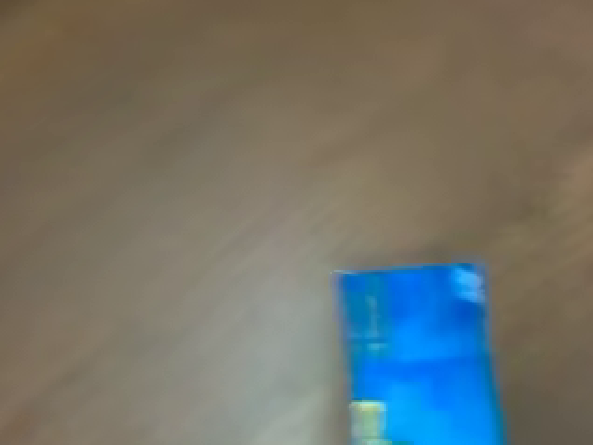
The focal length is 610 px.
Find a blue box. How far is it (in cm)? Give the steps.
Location: (422, 364)
Opposite edges: (347, 370), (491, 357)
Apparent size = √((491 − 347)² + (370 − 357)²) = 145 px
True size ≈ 8.4 cm
Distance = focal length × true size ÷ apparent size = 610 × 8.4 ÷ 145 = 35.3 cm
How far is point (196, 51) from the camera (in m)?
0.437
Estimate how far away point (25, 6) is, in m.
0.459
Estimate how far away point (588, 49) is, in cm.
40.6
